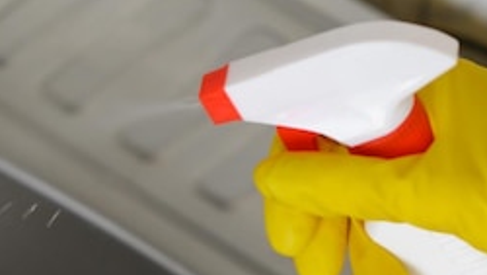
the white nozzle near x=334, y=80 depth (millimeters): 1136
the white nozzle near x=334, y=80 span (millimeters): 103
